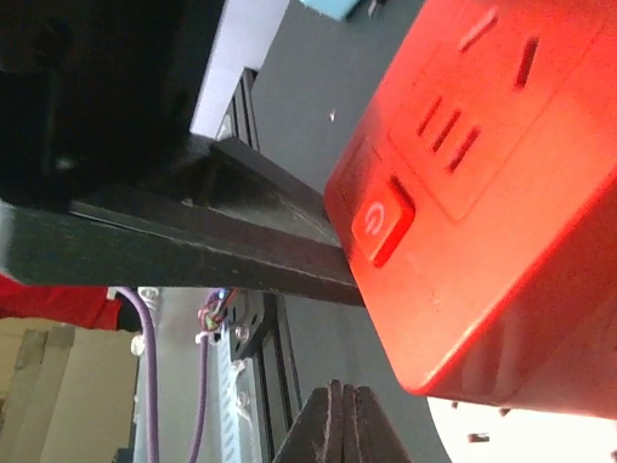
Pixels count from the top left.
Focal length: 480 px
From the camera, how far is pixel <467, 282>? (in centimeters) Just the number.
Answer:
6.3
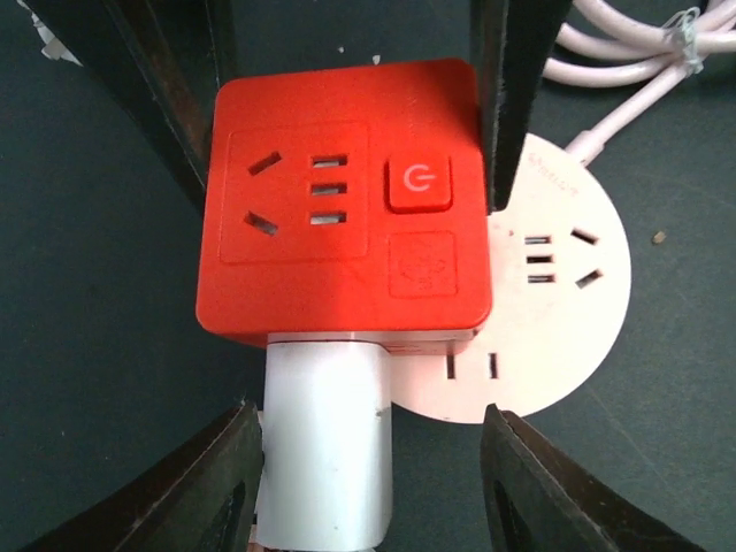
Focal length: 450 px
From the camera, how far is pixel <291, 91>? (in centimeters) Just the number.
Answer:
9.6
